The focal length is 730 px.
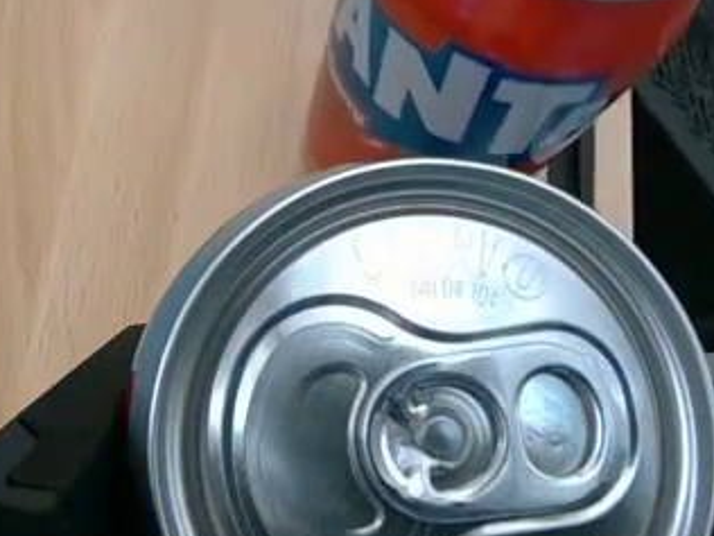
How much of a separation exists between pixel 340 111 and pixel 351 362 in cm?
10.4

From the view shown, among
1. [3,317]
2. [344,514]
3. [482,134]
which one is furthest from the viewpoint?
[3,317]

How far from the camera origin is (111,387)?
3.34 inches

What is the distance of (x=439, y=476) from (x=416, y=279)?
0.067 feet

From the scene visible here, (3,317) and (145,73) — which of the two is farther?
(145,73)

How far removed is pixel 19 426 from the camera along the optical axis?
0.242 ft

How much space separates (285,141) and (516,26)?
4.32 inches

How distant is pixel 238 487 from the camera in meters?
0.072

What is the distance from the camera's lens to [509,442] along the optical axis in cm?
7.5

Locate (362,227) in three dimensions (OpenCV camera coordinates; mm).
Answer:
(1, -4, 80)

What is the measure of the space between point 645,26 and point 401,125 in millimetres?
50

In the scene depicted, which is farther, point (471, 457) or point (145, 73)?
point (145, 73)

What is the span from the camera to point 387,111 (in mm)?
150

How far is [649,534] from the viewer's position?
76 mm

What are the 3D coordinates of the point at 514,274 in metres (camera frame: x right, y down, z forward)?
(0.017, 0.001, 0.080)

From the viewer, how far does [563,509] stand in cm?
7.5

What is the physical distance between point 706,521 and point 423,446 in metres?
0.030

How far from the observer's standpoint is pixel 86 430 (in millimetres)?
74

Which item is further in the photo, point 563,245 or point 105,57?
point 105,57

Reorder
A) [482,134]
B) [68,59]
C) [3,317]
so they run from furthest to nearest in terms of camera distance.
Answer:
[68,59] > [3,317] > [482,134]

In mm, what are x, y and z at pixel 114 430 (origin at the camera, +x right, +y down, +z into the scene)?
(-25, 17, 75)

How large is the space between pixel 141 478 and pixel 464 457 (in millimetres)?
32

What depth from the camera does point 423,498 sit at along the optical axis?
0.240 ft
